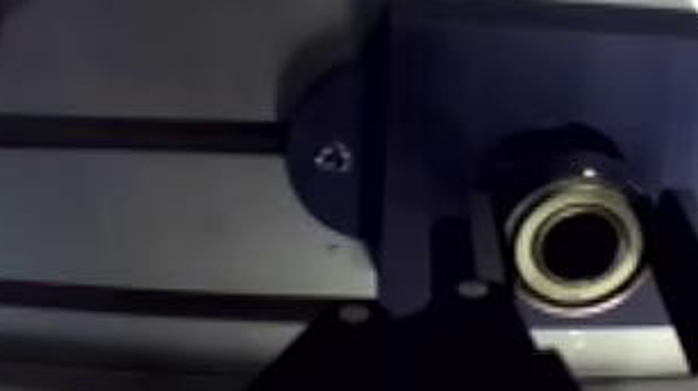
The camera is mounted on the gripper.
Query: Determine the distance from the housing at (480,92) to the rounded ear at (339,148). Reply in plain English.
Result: The distance from the housing at (480,92) to the rounded ear at (339,148) is 38 mm.
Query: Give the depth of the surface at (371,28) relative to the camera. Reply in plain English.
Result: The surface at (371,28) has a depth from the camera of 194 mm.
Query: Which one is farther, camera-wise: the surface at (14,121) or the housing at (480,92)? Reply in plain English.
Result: Seen from the camera, of the surface at (14,121) and the housing at (480,92) the further one is the surface at (14,121).
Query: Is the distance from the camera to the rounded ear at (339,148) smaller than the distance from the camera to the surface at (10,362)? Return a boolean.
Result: True
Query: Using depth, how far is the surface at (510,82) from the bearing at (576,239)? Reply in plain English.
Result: The distance from the surface at (510,82) to the bearing at (576,239) is 36 mm.
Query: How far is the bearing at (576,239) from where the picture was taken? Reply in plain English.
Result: The bearing at (576,239) lies at roughly 178 mm from the camera.
